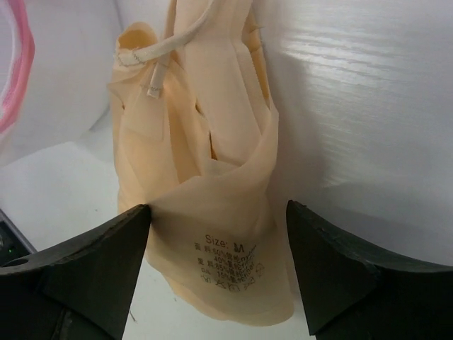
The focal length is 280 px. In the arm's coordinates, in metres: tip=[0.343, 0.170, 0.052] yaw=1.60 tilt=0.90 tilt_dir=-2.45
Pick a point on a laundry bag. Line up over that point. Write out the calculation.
Laundry bag: pixel (195, 115)
Where the gripper would land: (218, 208)
Gap right in the picture: about 0.005 m (measured parallel to the ground, though from here the point appears left of the landing spot)
Gap up in the picture: about 0.049 m
Picture right, in the arm's axes = (cos(yaw), sin(yaw)) = (cos(1.60), sin(1.60)) = (-0.029, 1.000)
Picture up, in the arm's axes = (-sin(yaw), cos(yaw)) = (-1.000, -0.029)
Move = gap right * picture right + gap up * picture up = 0.005 * (-0.029, 1.000) + 0.049 * (-1.000, -0.029) = (-0.049, 0.004) m
New position = tip + move = (0.343, 0.170) + (-0.049, 0.004) = (0.294, 0.174) m
Distance to move = sqrt((-0.049)^2 + 0.004^2) = 0.049 m
Lined up to begin with (within 0.02 m)? 0.049 >= 0.02, so no
